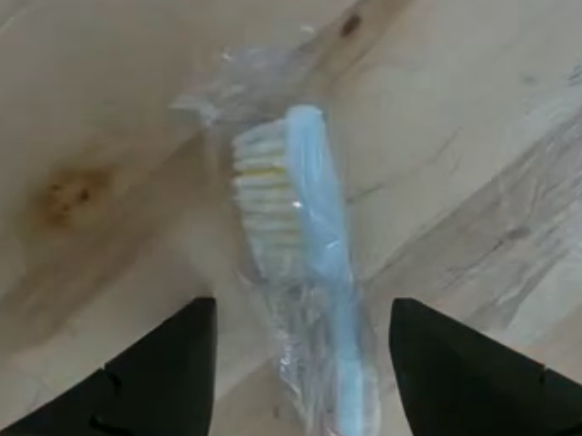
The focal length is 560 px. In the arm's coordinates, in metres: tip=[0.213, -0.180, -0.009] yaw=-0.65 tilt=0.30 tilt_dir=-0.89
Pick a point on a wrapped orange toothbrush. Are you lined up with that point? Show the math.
Wrapped orange toothbrush: pixel (300, 269)
Where the gripper would land: (300, 317)
Offset right in the image ≈ -0.002 m
Offset up in the image ≈ 0.014 m
Image right, in the arm's axes = (cos(yaw), sin(yaw)) = (cos(-0.65), sin(-0.65)) = (0.796, -0.605)
Image up, in the arm's axes = (-sin(yaw), cos(yaw)) = (0.605, 0.796)
Move = offset right · image right + offset up · image up = -0.002 · (0.796, -0.605) + 0.014 · (0.605, 0.796) = (0.007, 0.012) m
New position = tip + move = (0.213, -0.180) + (0.007, 0.012) = (0.220, -0.168) m
Length of the move = √(0.007² + 0.012²) = 0.014 m
Lined up (within 0.02 m)? 0.014 < 0.02, so yes
